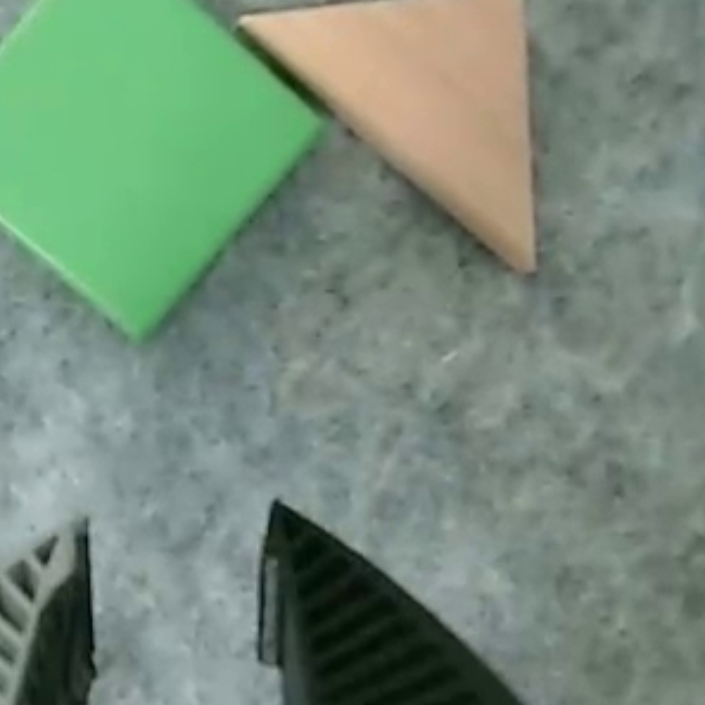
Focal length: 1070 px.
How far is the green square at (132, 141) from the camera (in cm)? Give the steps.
True span ≈ 3.4 cm
Opposite edges: (10, 36), (233, 228)
Apparent span = sqrt((233 - 10)^2 + (228 - 36)^2) = 294 px
Depth = focal length * true span / apparent span = 1070 * 3.4 / 294 = 12.4 cm
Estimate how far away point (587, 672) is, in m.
0.155
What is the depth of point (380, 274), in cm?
14.2
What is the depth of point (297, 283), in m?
0.142
